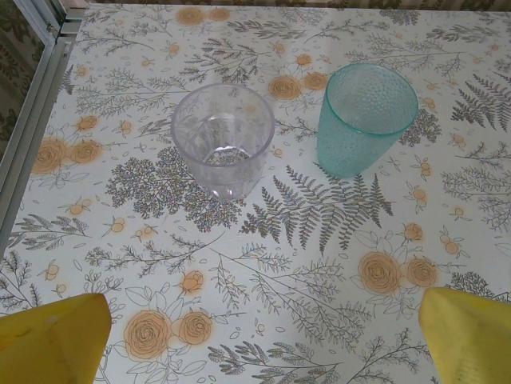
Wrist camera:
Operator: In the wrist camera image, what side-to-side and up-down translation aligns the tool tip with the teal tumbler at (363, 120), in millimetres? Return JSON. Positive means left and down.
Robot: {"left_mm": -104, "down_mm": 0}
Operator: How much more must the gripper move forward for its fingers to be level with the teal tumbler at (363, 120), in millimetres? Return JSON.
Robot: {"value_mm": 247}
